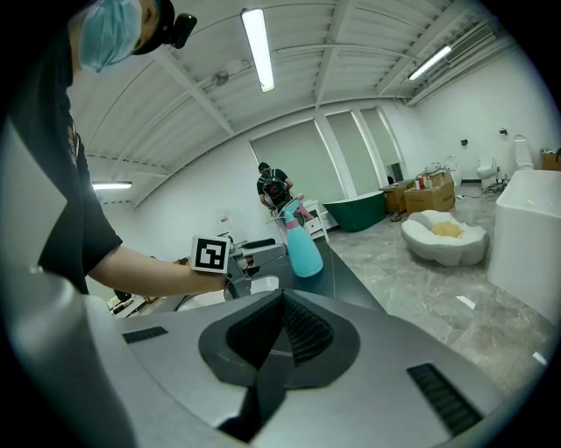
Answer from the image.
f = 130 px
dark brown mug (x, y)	No dark brown mug in view
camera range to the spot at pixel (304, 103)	2.2 meters
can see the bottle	Y
